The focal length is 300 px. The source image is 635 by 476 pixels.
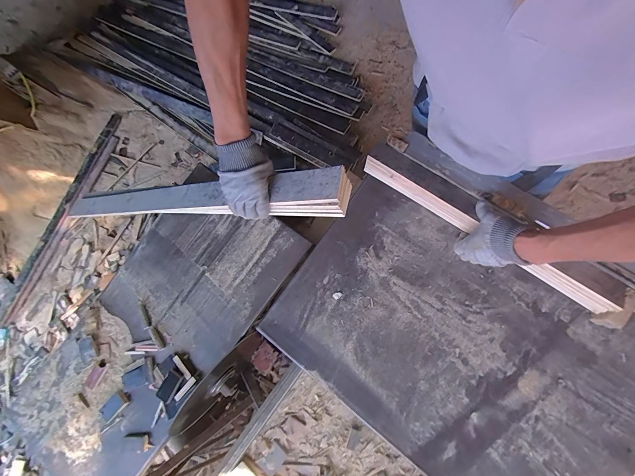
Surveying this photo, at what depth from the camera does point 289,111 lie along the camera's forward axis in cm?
162.1

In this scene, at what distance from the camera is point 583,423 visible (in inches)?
22.09

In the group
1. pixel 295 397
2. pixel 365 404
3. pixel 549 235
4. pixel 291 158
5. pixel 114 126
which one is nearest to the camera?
pixel 549 235

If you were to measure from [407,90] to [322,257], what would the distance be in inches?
51.63

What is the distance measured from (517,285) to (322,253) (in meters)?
0.420

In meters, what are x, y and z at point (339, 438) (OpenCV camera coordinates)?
(0.051, 0.464, 0.687)

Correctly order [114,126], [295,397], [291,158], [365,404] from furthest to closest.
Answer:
[114,126] → [291,158] → [295,397] → [365,404]

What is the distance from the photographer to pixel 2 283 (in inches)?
68.66

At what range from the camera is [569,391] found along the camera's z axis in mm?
575

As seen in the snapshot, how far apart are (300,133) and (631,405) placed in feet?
4.850

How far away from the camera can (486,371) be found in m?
0.602

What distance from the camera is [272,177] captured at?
1.845 feet

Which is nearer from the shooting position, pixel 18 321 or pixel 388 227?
pixel 388 227

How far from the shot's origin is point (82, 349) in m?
0.771

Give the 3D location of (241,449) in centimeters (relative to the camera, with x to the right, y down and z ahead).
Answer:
(-17.7, 49.2, 69.1)

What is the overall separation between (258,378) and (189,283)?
40.9 centimetres

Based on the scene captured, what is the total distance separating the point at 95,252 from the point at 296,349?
1605 millimetres

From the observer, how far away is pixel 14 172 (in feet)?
5.520

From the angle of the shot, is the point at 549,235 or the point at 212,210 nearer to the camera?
the point at 549,235

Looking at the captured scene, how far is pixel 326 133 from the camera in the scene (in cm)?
153.0

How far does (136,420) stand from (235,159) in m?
0.672

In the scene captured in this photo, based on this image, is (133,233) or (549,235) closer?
(549,235)

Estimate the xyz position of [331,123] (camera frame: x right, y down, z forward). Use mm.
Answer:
(70, -595, 1541)
